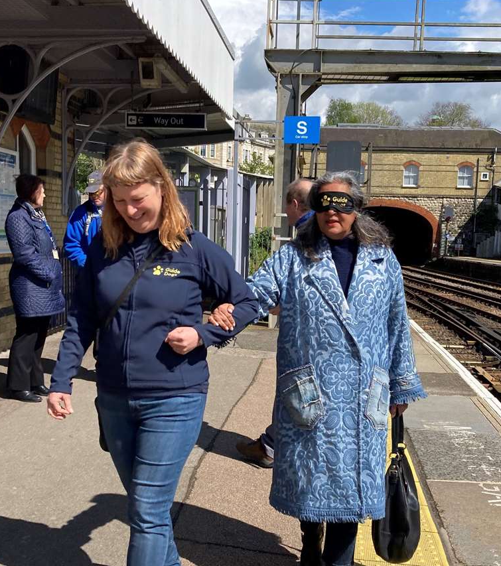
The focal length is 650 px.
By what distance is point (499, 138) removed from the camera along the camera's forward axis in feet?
159

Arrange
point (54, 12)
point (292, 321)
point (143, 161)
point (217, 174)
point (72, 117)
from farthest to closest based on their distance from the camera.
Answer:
point (217, 174)
point (72, 117)
point (54, 12)
point (292, 321)
point (143, 161)

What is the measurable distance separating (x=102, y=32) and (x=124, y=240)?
13.7 feet

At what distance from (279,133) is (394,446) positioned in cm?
840

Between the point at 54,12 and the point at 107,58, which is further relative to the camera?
the point at 107,58

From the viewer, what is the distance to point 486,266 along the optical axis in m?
30.9

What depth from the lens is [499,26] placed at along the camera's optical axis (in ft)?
37.3

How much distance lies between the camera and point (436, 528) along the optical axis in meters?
3.81

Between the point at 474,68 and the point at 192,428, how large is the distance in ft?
35.7

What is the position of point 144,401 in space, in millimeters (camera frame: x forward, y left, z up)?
(2473, 398, -448)

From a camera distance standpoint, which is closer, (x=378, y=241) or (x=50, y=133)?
(x=378, y=241)

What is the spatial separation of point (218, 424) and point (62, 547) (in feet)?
7.47

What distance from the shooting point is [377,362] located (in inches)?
115

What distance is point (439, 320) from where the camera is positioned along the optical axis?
15.7 m

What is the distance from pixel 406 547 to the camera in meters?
2.91

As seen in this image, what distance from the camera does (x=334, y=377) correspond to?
112 inches

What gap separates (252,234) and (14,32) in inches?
436

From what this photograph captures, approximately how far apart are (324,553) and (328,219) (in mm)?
1544

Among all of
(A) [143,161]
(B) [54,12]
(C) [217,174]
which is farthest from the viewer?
(C) [217,174]

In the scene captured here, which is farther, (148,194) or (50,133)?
(50,133)

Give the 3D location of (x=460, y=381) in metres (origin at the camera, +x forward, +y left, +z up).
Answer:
(7.76, -2.49, -1.17)

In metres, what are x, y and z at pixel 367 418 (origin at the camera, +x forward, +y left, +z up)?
(2.83, -0.51, -0.59)

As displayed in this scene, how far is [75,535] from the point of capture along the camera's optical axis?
344 centimetres
